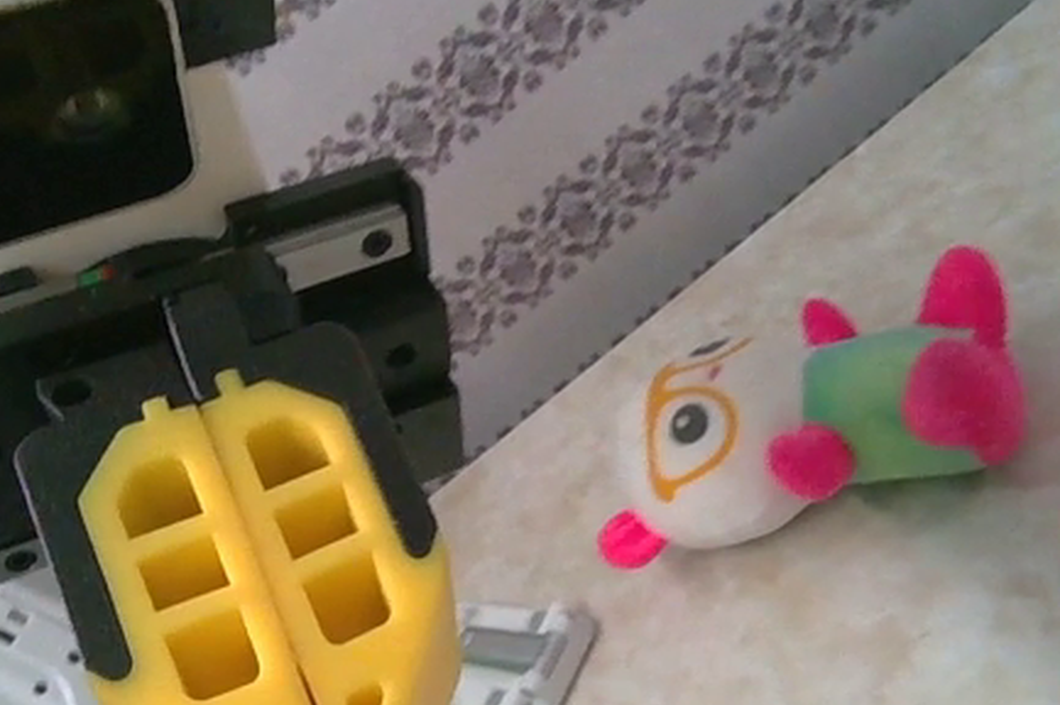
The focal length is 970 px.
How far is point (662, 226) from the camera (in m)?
0.758
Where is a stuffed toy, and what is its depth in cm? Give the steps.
Position in the image: (818, 429)
Endpoints: (620, 466), (1004, 347)
Apparent size = √((1004 - 620)² + (466 - 347)²) = 402 px
Actual size ≈ 17.5 cm
Depth = focal length × actual size / apparent size = 970 × 17.5 / 402 = 42.2 cm
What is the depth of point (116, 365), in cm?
14.7
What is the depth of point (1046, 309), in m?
0.474
